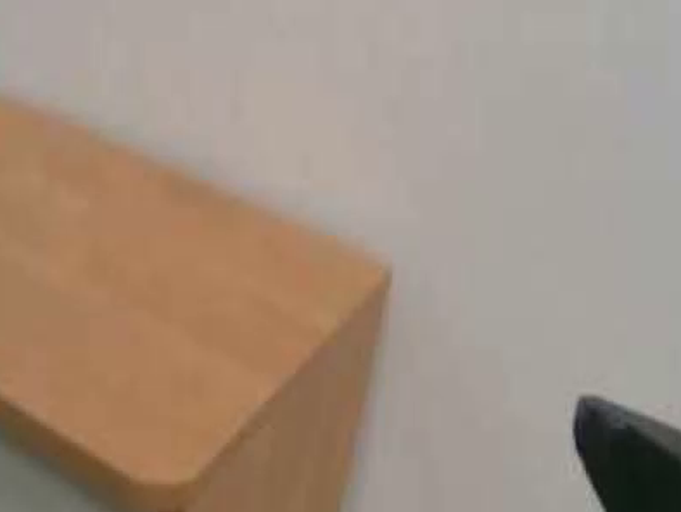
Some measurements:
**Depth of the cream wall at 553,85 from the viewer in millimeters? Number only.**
584

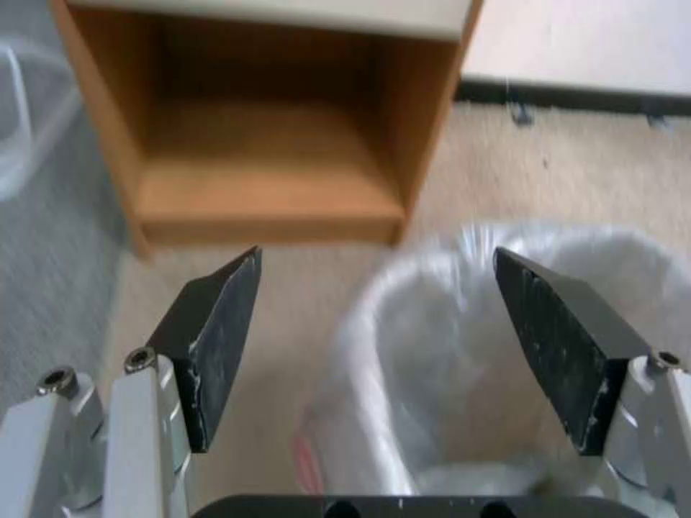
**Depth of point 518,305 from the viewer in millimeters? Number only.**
125

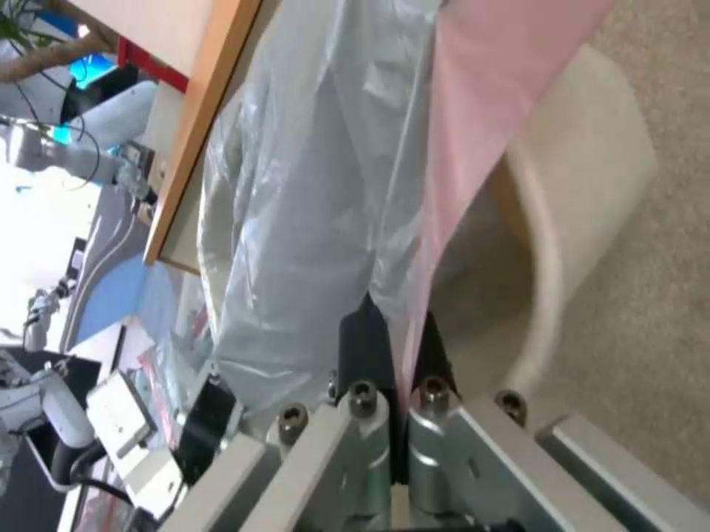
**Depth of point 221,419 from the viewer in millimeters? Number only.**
243

